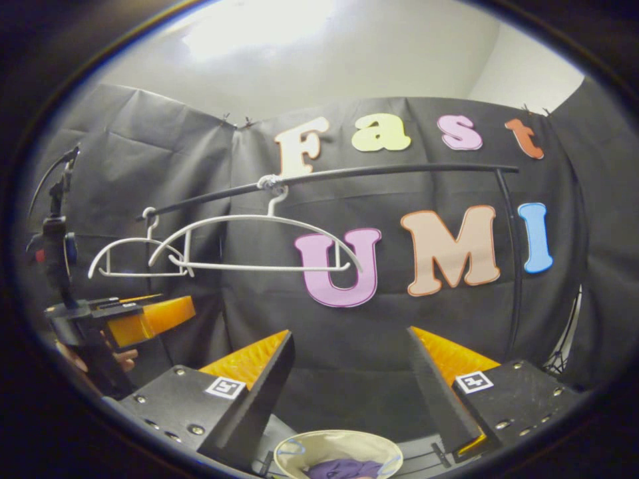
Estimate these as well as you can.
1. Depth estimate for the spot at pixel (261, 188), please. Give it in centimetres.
37.6 centimetres
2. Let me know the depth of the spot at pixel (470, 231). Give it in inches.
22.2 inches
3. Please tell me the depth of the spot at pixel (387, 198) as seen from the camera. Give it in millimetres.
672 millimetres
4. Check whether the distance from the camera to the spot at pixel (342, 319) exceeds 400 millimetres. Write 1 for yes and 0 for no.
1
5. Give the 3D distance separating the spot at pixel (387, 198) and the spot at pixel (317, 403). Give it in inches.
37.1 inches
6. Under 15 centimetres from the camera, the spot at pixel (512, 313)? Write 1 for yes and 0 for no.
0
